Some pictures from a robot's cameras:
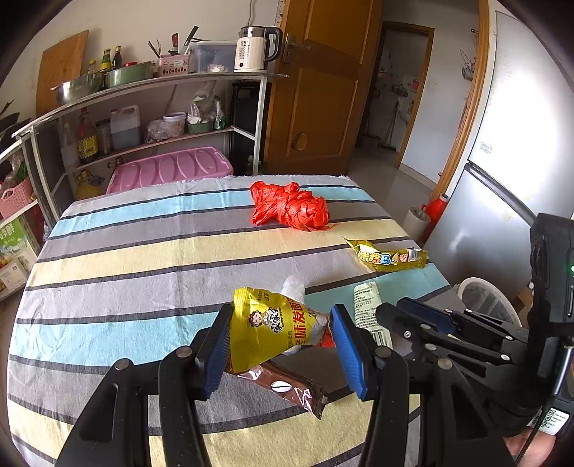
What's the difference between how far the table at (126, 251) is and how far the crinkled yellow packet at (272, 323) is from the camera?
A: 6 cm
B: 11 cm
B
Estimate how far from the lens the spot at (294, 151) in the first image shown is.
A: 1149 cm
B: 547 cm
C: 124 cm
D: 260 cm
C
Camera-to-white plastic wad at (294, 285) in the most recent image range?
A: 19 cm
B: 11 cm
A
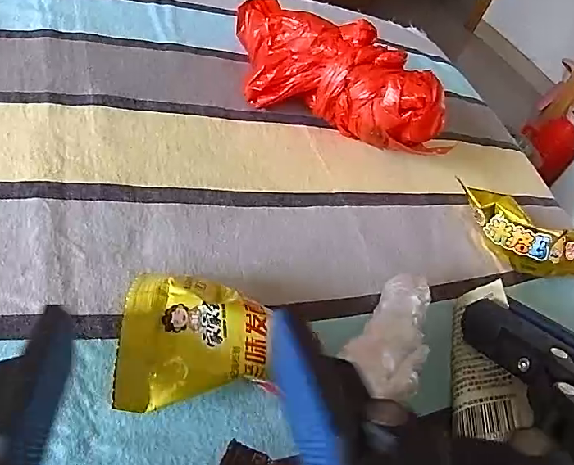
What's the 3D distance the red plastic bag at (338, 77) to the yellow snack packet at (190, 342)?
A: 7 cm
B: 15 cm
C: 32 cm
B
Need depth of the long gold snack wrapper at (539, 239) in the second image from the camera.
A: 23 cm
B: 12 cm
A
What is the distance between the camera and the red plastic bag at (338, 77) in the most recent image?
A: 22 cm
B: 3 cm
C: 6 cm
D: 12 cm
A
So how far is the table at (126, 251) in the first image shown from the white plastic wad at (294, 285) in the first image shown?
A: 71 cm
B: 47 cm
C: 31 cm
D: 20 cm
D
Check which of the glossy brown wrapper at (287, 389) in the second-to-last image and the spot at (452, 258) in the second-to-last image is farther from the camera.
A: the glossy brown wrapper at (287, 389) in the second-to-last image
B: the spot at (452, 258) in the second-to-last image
B
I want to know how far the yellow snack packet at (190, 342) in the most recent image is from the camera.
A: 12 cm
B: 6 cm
A
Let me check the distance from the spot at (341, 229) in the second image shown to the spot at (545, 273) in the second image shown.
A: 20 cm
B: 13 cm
B
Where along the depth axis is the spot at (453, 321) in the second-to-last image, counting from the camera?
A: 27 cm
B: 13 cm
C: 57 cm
B
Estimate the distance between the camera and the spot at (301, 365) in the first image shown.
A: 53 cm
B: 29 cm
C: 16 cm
C
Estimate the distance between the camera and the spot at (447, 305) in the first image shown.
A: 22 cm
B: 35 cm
A
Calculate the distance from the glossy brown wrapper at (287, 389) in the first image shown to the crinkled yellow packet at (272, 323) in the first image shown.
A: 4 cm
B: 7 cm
B
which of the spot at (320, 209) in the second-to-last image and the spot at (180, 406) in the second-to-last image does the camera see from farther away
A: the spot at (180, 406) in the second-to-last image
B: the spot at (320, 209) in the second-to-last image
B
